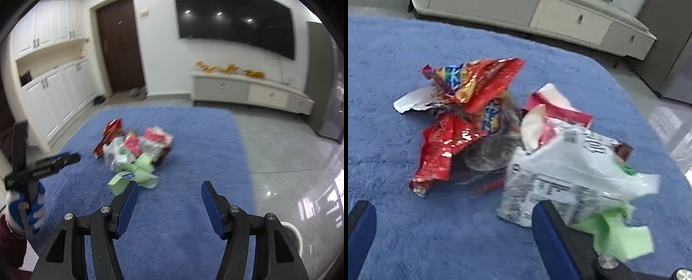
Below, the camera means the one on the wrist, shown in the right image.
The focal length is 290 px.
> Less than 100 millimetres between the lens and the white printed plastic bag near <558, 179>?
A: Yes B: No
B
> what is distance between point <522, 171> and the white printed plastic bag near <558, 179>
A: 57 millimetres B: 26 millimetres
B
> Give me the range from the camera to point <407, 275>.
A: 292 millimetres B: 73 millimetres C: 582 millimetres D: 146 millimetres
D
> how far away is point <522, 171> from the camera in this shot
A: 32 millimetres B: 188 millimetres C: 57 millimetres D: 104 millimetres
B
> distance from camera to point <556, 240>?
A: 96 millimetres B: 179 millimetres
A
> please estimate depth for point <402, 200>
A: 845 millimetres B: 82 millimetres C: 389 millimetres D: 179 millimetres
D
